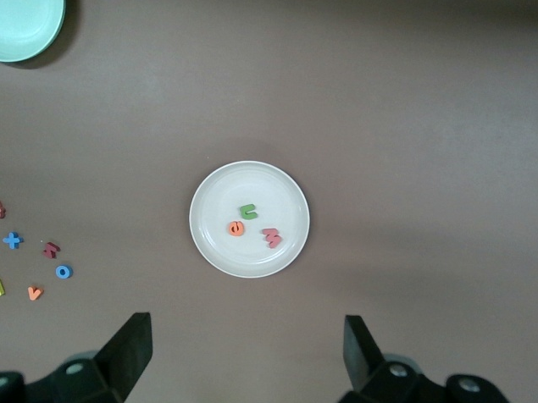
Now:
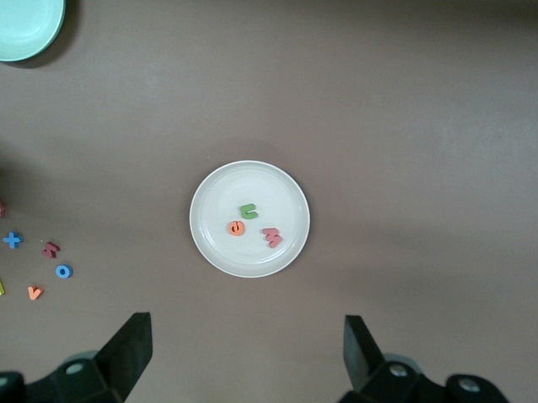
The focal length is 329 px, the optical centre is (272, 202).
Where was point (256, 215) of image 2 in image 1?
[256, 215]
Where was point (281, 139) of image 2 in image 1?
[281, 139]
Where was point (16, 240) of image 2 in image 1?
[16, 241]
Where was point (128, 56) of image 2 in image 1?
[128, 56]
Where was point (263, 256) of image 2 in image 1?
[263, 256]
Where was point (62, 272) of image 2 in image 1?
[62, 272]
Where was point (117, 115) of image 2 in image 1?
[117, 116]
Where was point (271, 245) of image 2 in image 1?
[271, 245]
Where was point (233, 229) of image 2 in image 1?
[233, 229]
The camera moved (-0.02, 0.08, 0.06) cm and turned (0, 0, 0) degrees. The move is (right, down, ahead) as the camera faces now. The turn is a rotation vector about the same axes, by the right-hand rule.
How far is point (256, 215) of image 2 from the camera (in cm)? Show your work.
Match in image 1: (256, 215)
Lens distortion: small
Corrected for the turn = (256, 215) rotated by (0, 0, 0) degrees = (256, 215)
Parallax in x = 256 - 256 = 0 px, too small to triangulate
Estimated depth ≈ 55.6 cm
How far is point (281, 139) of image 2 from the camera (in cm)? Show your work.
Match in image 1: (281, 139)
Lens distortion: small
Corrected for the turn = (281, 139) rotated by (0, 0, 0) degrees = (281, 139)
Parallax in x = 281 - 281 = 0 px, too small to triangulate
Estimated depth ≈ 54.2 cm
